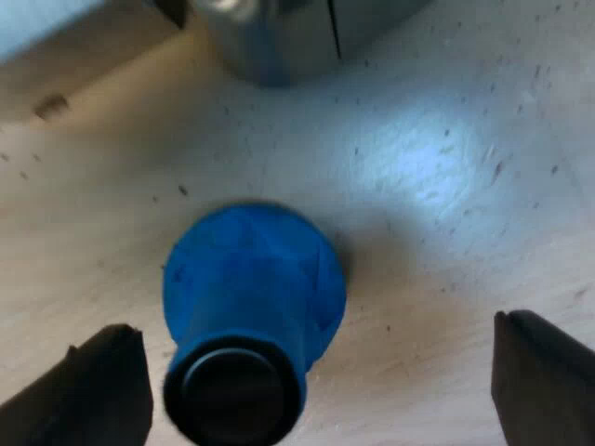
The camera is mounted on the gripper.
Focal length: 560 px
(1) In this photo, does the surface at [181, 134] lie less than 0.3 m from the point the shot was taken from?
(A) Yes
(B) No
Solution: (A)
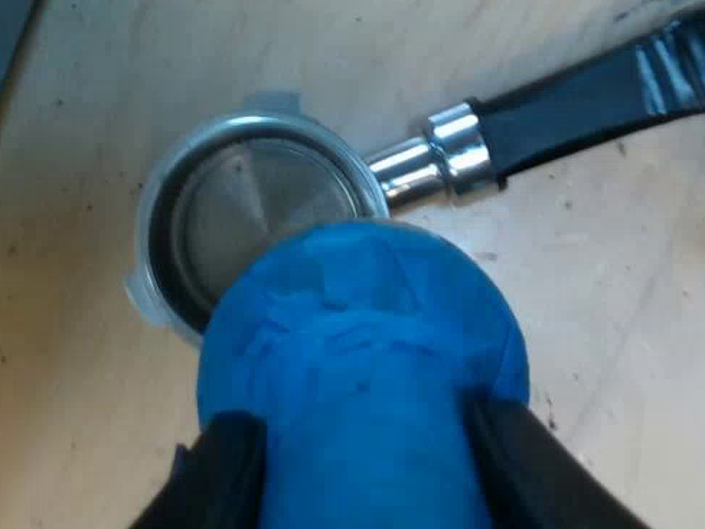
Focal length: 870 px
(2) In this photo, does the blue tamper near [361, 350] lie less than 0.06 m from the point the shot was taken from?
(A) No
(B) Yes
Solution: (A)
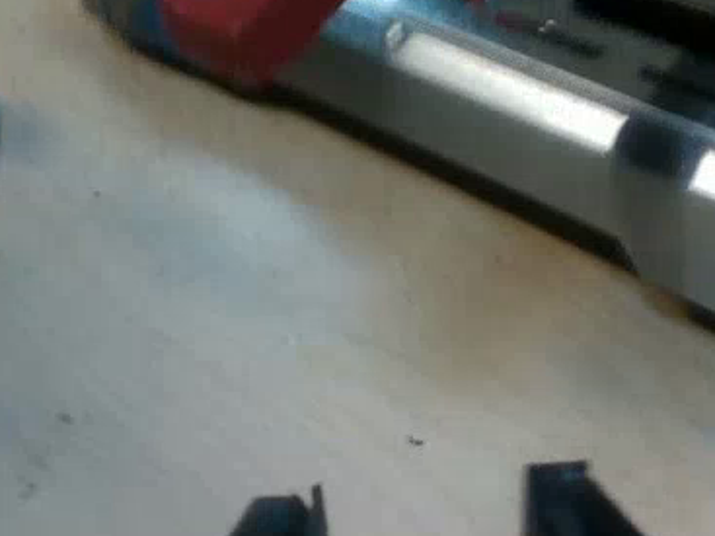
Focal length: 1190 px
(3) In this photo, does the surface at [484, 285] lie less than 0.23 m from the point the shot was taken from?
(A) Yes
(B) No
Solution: (B)
